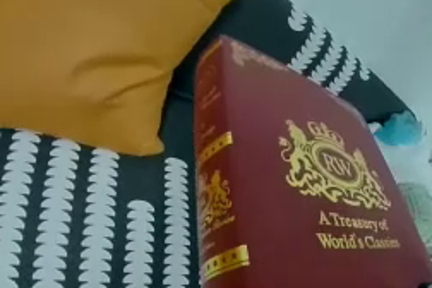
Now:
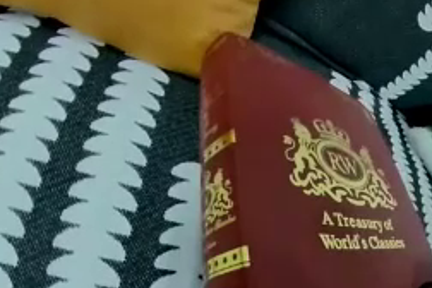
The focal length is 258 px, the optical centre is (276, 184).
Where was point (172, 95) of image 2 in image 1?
[122, 166]
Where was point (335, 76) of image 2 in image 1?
hidden
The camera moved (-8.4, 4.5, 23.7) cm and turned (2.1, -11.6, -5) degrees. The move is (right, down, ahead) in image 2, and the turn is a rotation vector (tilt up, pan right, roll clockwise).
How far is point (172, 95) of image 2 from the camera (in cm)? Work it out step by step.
Match in image 1: (122, 166)
Lens distortion: too large to triangulate
Estimated depth ≈ 21.3 cm
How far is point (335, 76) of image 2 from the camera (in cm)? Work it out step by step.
Match in image 1: hidden, so can't triangulate
Estimated depth ≈ 40.4 cm
